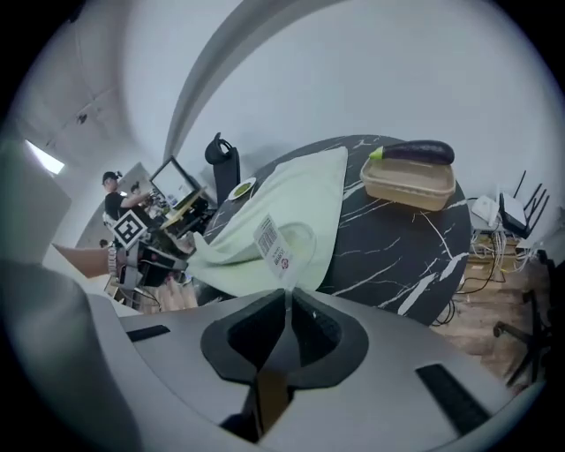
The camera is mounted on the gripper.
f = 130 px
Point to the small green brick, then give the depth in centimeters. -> Small green brick not visible.
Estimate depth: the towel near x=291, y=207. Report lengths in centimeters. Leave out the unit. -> 32.2
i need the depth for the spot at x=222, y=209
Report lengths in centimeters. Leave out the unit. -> 55.9
